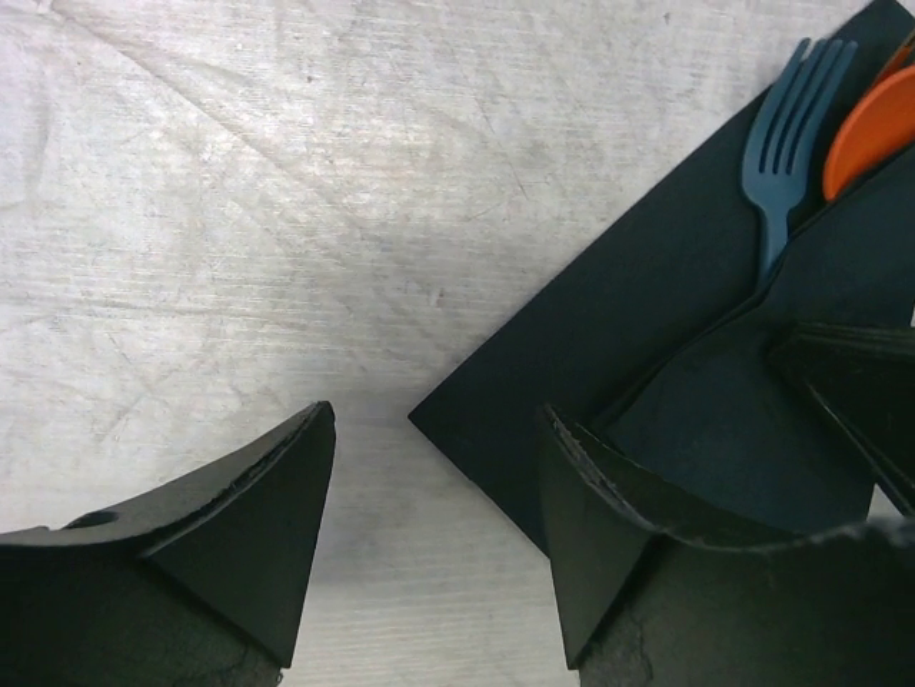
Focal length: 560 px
How far across, left or right, is the orange spoon bowl at [878, 128] from the jaws? Measure in meters. Positive means right.

0.128

The orange spoon bowl at [878, 128]: still ahead of the fingertips after they advance 0.17 metres in the direction they face? Reply YES or NO.

NO.

